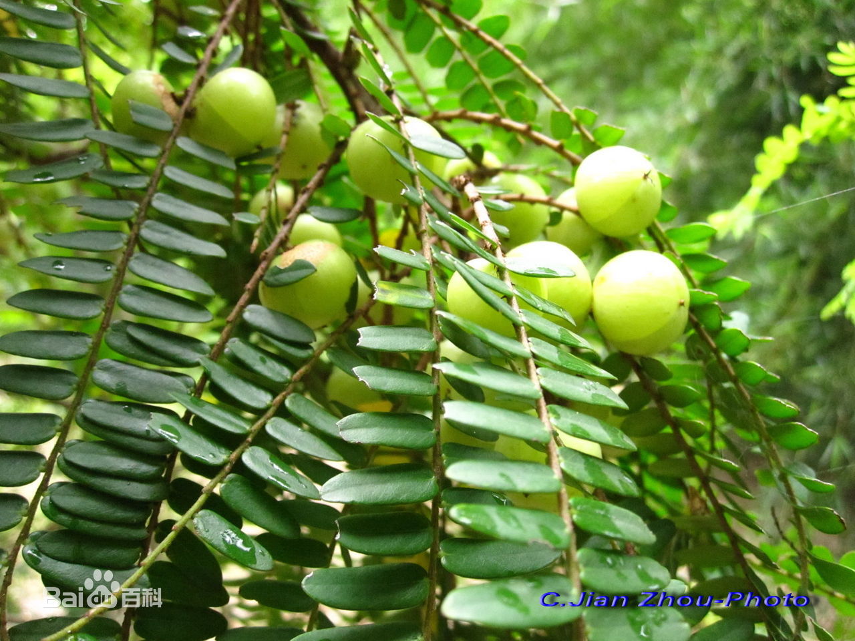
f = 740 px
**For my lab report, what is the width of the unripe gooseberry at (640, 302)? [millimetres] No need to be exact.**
~21 mm

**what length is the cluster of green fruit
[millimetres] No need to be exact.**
~129 mm

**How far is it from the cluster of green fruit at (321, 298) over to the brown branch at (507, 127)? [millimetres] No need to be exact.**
~65 mm

